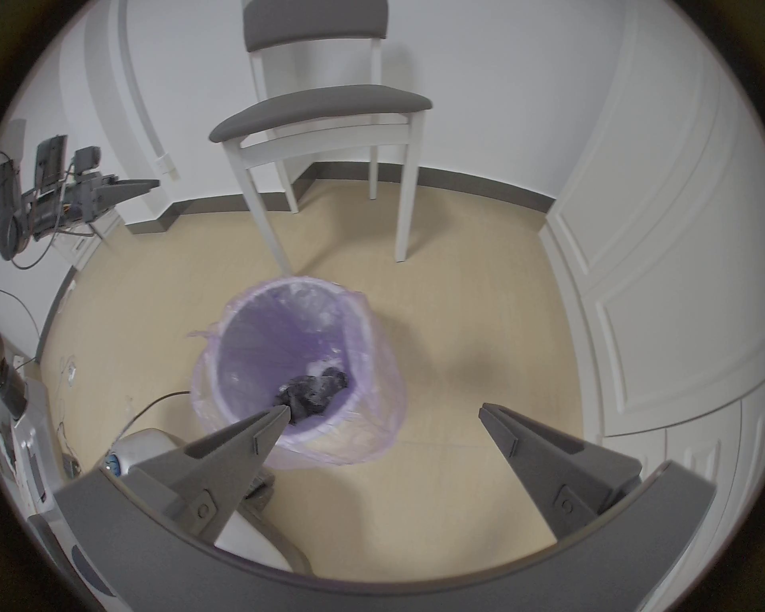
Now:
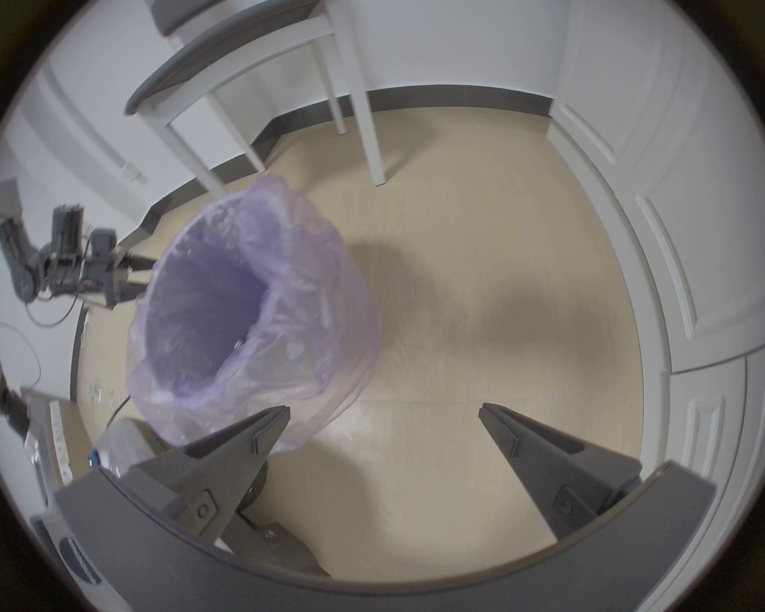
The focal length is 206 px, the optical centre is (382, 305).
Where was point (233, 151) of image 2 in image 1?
[277, 187]
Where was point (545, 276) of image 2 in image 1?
[513, 358]
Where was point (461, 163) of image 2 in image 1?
[465, 255]
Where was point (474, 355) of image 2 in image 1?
[453, 411]
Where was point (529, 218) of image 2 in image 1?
[509, 310]
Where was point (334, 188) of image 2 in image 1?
[361, 254]
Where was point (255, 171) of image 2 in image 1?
[289, 209]
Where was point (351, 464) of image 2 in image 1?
[350, 485]
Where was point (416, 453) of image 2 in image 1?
[403, 480]
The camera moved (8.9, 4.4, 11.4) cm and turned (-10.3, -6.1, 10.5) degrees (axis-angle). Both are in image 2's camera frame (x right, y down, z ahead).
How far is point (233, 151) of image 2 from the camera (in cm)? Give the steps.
In image 1: (277, 187)
Lens distortion: too large to triangulate
Depth ≈ 52.1 cm
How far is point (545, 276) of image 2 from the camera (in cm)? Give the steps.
In image 1: (513, 358)
Lens distortion: too large to triangulate
Depth ≈ 33.7 cm
